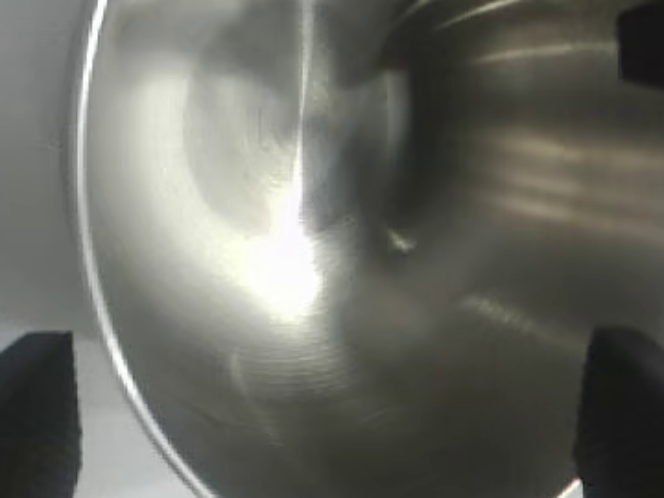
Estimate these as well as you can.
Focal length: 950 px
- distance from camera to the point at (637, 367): 107 mm
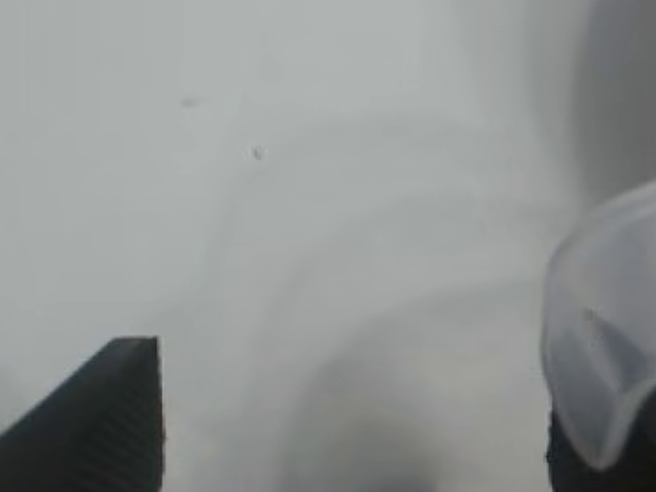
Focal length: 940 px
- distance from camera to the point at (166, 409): 182 mm
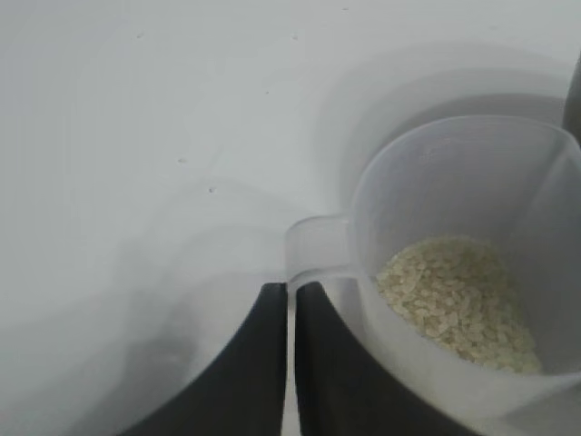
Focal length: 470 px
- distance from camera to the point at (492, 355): 176 mm
